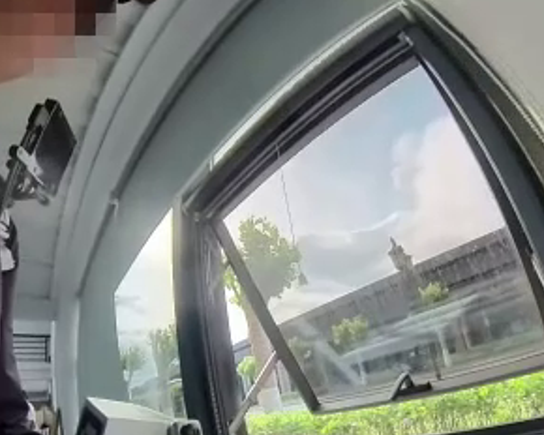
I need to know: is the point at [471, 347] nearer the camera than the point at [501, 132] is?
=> No
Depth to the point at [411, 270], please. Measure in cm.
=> 62.3
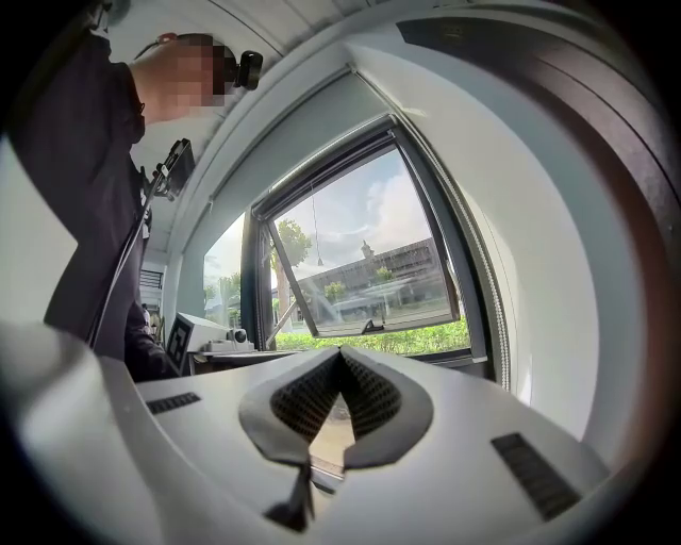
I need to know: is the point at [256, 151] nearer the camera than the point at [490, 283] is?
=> No
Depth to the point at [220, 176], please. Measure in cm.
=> 120.5
